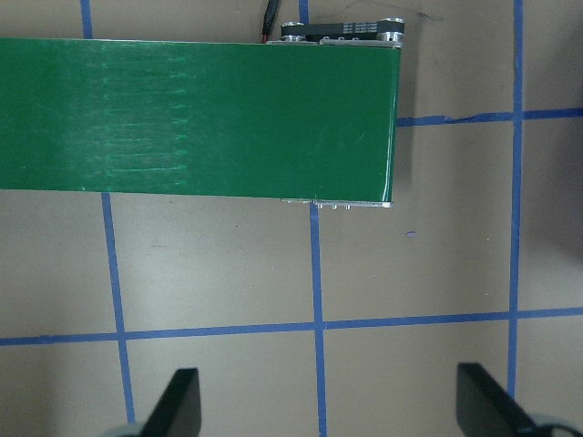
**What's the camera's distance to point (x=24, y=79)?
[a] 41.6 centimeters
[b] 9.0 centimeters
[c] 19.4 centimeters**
a

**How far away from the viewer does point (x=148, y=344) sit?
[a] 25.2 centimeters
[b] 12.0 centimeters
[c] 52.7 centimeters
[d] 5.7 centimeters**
c

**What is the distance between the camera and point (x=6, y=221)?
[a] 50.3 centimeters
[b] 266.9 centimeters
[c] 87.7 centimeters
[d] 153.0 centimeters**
a

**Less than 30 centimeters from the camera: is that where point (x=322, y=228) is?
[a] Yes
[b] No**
b

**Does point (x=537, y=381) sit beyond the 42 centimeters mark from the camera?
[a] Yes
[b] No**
a

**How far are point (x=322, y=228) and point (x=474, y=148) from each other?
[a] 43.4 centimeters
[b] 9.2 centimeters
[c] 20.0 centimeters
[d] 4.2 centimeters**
c

